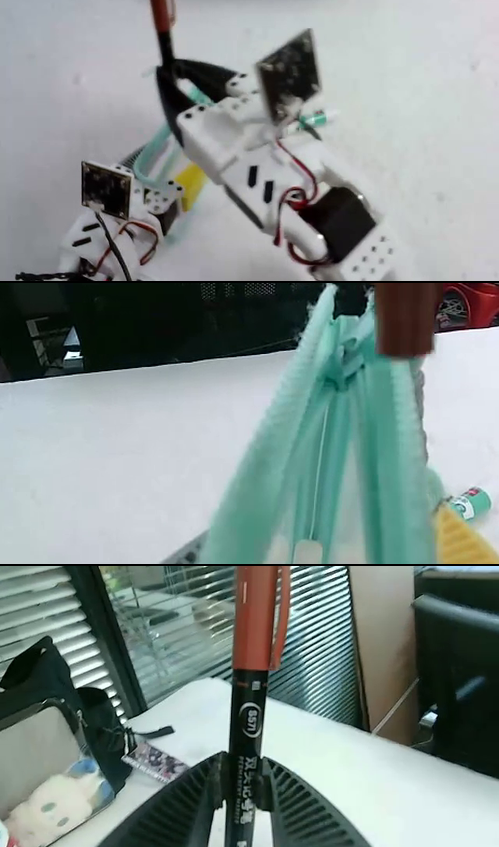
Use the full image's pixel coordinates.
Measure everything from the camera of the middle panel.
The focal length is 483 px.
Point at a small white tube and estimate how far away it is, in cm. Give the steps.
Position in the image: (467, 505)
Edge pixels: (464, 492), (477, 517)
Span in the image = √((477 - 464)² + (517 - 492)²) = 28 px
Physical span ≈ 2.1 cm
Depth = focal length · physical span / span in the image = 483 · 2.1 / 28 = 36.2 cm
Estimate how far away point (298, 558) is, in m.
0.315
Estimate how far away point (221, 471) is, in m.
0.393
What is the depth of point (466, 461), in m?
0.406
